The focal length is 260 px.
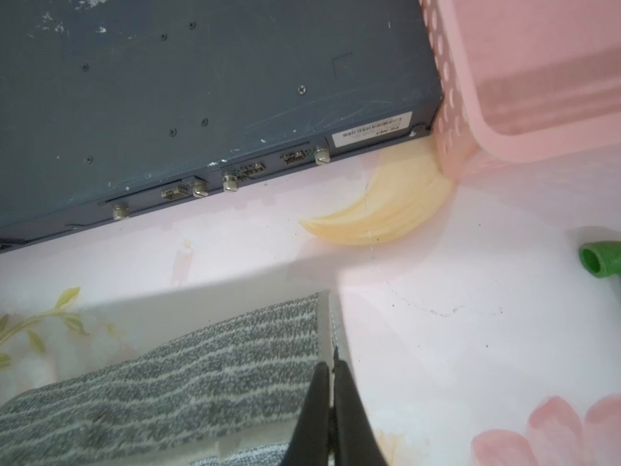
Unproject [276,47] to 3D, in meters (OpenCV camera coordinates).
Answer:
(-0.022, -0.116, 0.177)

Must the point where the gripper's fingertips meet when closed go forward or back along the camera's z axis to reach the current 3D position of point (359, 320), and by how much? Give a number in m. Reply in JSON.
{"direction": "forward", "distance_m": 0.093}

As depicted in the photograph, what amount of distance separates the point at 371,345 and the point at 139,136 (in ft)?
0.708

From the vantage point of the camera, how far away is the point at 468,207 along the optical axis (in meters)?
0.178

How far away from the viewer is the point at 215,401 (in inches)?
4.89

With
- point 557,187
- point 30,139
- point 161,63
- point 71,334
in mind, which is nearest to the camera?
point 557,187

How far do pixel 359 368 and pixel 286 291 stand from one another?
0.074 m

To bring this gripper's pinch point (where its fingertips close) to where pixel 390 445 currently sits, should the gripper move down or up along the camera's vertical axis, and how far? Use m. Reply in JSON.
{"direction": "down", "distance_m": 0.085}

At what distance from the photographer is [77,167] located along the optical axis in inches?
8.05

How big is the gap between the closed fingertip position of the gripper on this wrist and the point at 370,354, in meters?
0.100

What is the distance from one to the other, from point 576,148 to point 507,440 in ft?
0.553

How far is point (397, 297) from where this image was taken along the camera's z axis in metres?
0.183

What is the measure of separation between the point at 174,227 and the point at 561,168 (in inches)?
11.71

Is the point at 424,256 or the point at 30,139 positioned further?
the point at 30,139

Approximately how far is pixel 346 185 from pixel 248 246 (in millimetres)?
90

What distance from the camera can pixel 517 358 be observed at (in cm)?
16.2

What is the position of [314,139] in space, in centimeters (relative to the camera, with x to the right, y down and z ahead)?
(0.3, -5.6, 16.6)

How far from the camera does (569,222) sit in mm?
162

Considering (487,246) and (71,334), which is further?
(71,334)

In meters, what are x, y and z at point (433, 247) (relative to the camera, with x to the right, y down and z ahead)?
(0.089, 0.010, 0.181)

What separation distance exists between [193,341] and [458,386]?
0.175 metres

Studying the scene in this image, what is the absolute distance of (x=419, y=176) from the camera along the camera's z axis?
0.618 ft

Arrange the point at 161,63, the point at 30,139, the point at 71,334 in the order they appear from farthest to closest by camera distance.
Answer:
1. the point at 71,334
2. the point at 30,139
3. the point at 161,63

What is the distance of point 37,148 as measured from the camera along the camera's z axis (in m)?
0.217

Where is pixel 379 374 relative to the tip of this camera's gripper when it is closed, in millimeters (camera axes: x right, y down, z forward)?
(41, 43, 85)

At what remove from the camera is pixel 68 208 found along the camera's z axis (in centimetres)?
20.5
